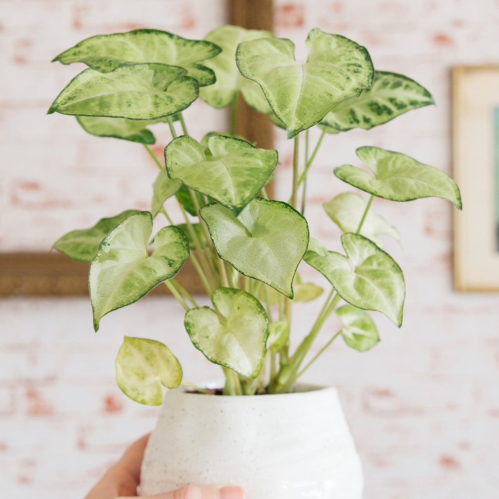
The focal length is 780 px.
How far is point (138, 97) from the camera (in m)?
0.416
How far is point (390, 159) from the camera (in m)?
0.492
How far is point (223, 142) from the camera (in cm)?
44.2
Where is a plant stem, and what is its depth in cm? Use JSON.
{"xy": [306, 346], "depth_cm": 52.4}
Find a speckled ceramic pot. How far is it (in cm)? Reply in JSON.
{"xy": [254, 446], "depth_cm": 46.0}
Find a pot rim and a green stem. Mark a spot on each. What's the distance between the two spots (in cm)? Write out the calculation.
Pot rim: at (220, 383), depth ≈ 56.4 cm
Green stem: at (305, 180), depth ≈ 52.4 cm
Gap across the image ≈ 15.4 cm
Depth gap = 56.4 − 52.4 = 4.0 cm
Total distance = √(gap across the image² + depth gap²) = √(15.4² + 4.0²) = 15.9 cm
